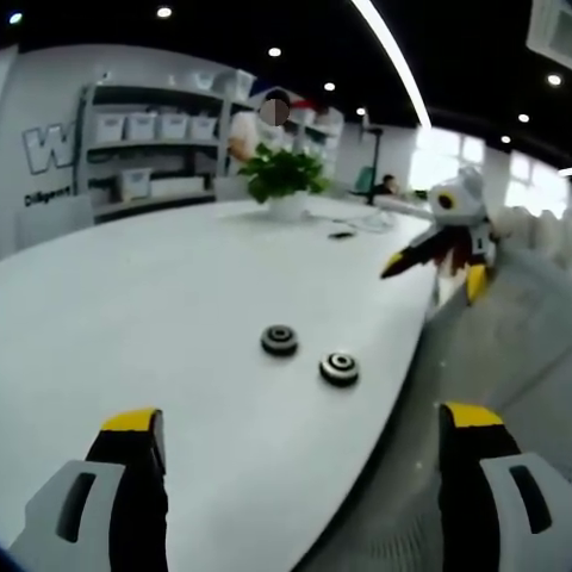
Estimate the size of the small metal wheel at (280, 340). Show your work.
Actual size ≈ 4.1 cm
Edges: (261, 340), (297, 340)
Size in the image = 297 − 261 = 36 px
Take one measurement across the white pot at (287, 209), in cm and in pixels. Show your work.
Actual size ≈ 14.7 cm
Edges: (268, 206), (305, 206)
Size in the image = 305 − 268 = 37 px
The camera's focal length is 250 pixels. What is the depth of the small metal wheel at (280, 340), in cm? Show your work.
Depth = focal length × actual size / size in the image = 250 × 4.1 / 36 = 28.5 cm
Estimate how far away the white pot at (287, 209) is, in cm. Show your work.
Depth = focal length × actual size / size in the image = 250 × 14.7 / 37 = 99.3 cm
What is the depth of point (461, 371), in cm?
22.9
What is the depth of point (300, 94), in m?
3.322
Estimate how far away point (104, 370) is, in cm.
21.6
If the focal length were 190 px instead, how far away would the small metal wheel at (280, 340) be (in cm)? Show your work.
Depth = focal length × actual size / size in the image = 190 × 4.1 / 36 = 21.6 cm
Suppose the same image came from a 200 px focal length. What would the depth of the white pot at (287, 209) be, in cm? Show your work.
Depth = focal length × actual size / size in the image = 200 × 14.7 / 37 = 79.5 cm
